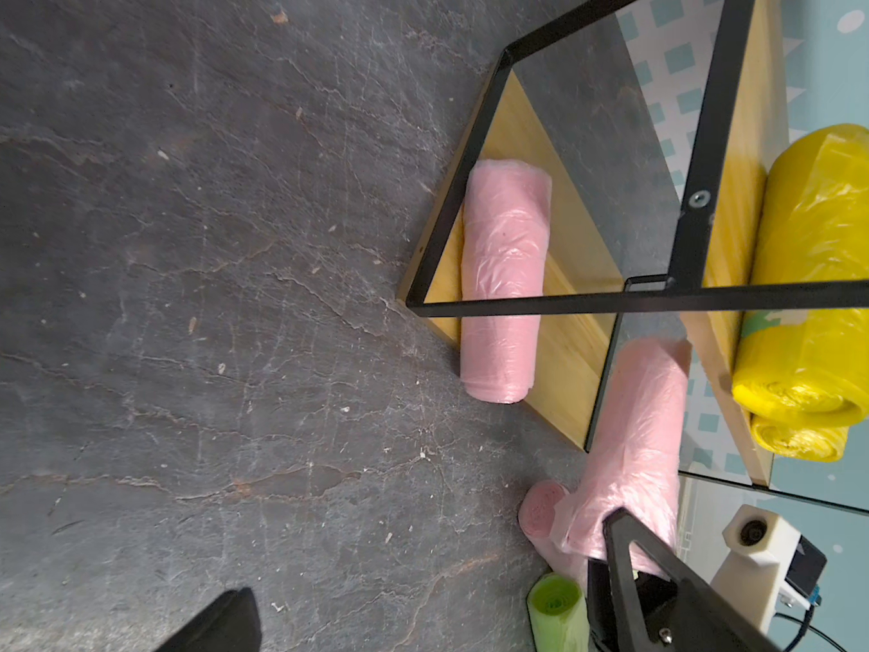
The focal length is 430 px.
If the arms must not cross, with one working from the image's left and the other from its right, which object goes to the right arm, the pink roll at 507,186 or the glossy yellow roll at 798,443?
The glossy yellow roll
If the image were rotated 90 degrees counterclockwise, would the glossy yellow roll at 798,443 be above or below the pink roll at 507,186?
Above
